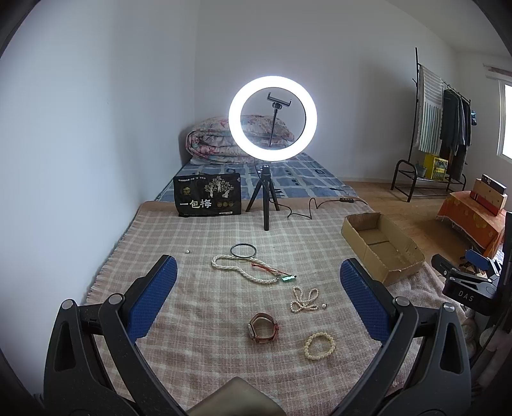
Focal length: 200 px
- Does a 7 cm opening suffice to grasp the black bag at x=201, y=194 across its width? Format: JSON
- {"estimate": false}
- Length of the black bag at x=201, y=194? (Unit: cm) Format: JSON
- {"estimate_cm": 23.3}
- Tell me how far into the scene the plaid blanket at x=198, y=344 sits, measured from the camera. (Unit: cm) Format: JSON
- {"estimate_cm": 27.8}
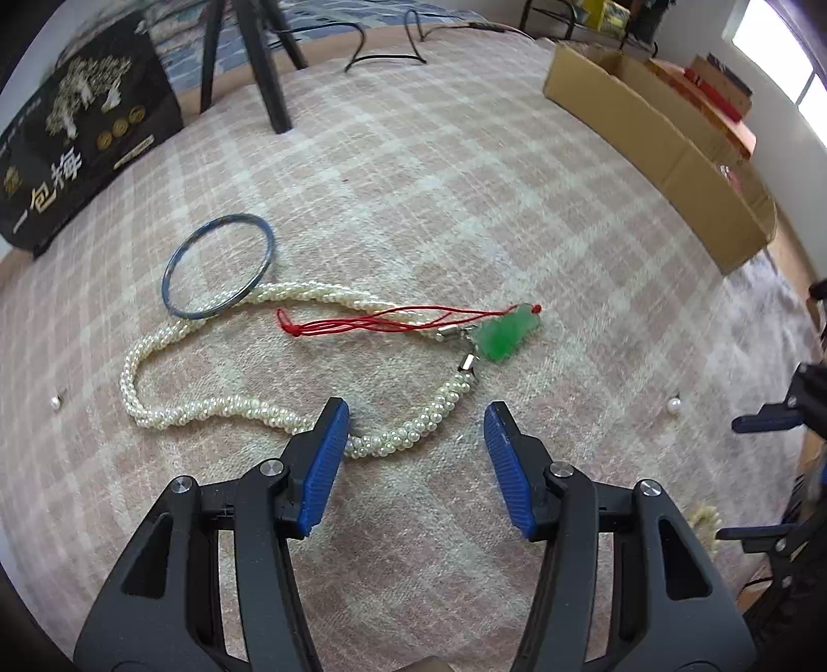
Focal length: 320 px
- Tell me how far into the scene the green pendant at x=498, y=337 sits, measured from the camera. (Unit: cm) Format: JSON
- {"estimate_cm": 13.4}
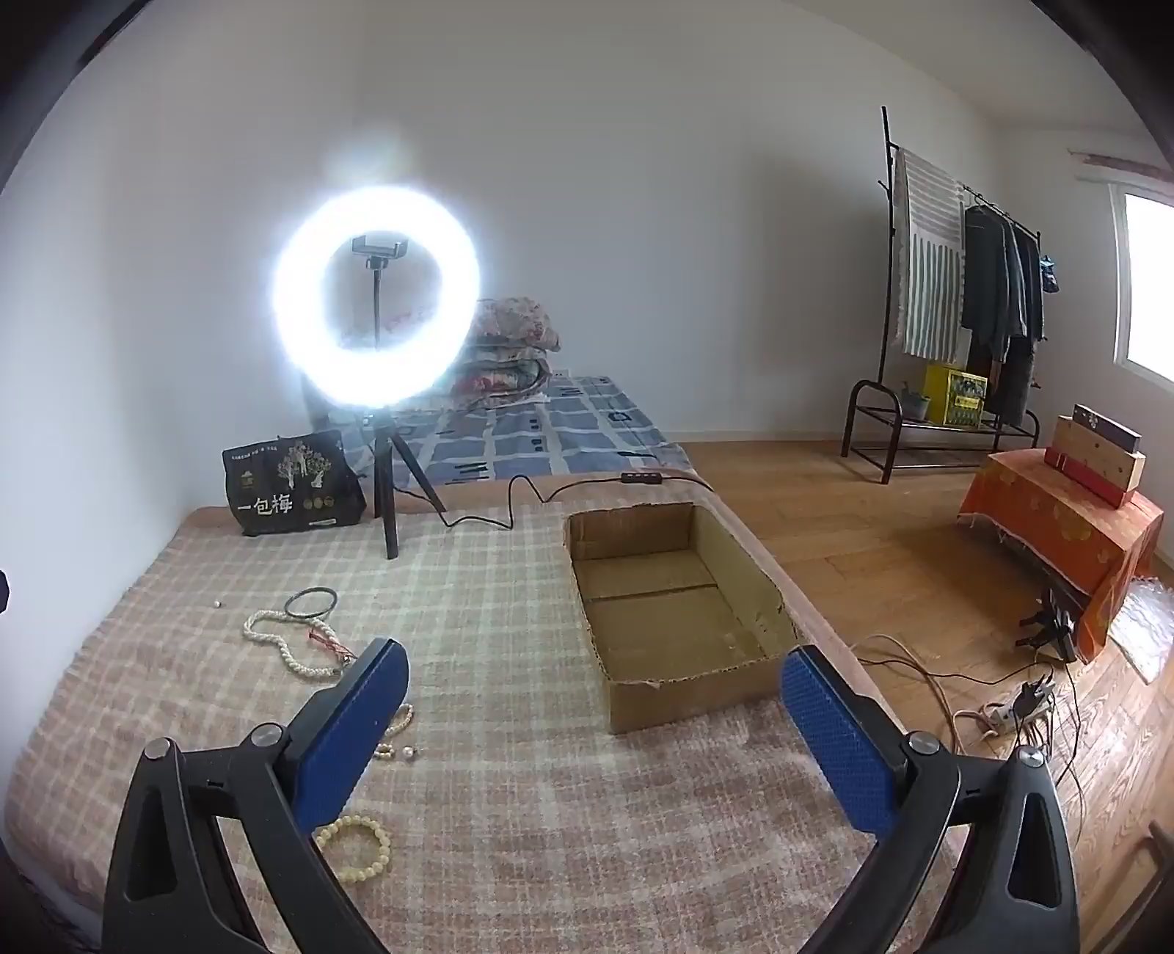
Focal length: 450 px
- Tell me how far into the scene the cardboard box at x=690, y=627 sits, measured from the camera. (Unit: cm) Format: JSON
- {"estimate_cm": 42.9}
